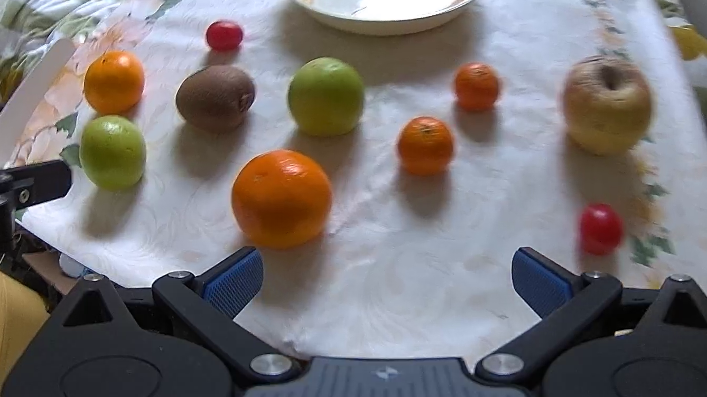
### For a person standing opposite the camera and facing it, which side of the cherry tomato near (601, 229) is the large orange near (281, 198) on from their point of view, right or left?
right

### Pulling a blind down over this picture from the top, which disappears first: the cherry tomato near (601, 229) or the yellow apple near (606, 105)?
the yellow apple

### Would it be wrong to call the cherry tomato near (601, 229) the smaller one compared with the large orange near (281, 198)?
no

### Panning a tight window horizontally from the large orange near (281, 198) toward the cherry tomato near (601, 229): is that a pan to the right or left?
right

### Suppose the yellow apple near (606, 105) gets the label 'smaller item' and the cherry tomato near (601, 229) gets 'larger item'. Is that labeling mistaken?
yes

